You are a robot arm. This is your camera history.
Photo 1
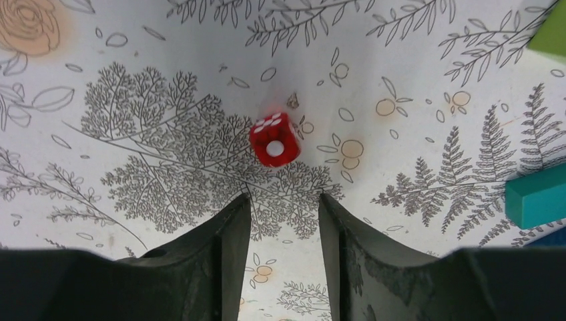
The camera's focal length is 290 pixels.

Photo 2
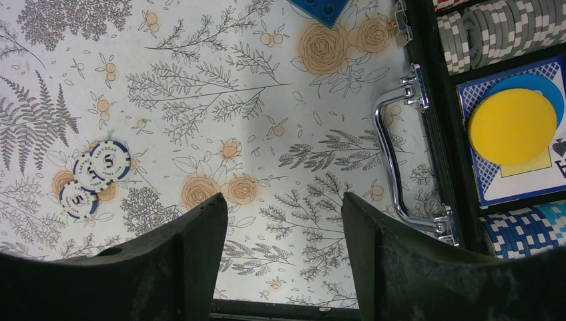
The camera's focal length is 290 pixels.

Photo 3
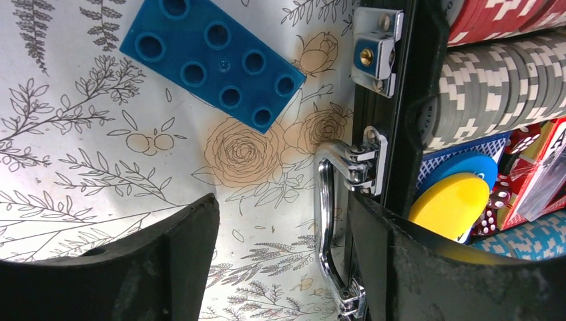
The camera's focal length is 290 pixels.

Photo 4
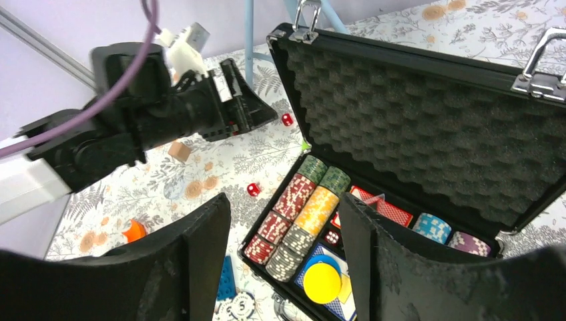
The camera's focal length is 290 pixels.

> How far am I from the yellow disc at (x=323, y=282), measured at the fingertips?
0.271 m
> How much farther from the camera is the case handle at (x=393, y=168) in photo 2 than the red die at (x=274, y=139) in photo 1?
0.119 m
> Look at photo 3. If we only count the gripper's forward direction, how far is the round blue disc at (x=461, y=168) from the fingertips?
0.008 m
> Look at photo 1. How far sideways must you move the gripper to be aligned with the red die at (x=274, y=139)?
0.004 m to the left
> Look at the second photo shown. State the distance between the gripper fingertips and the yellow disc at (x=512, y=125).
0.160 m
